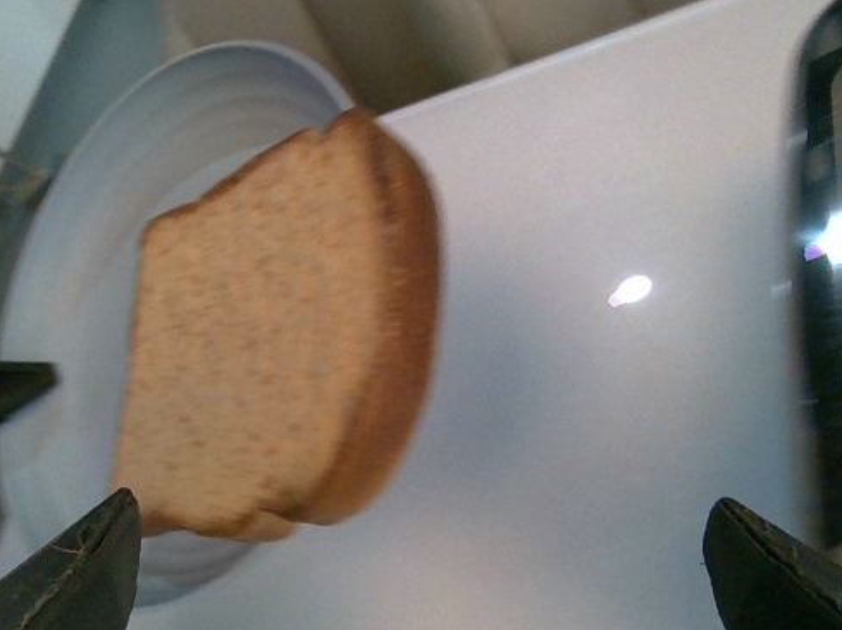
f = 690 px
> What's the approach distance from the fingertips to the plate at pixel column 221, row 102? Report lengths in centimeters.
19.8 cm.
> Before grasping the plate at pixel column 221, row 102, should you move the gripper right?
No.
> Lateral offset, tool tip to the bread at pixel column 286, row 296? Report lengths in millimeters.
28 mm left.
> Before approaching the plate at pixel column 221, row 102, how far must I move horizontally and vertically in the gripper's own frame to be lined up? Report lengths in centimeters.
6.3 cm left and 2.6 cm up.
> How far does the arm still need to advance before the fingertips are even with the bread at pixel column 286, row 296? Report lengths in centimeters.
8.2 cm.
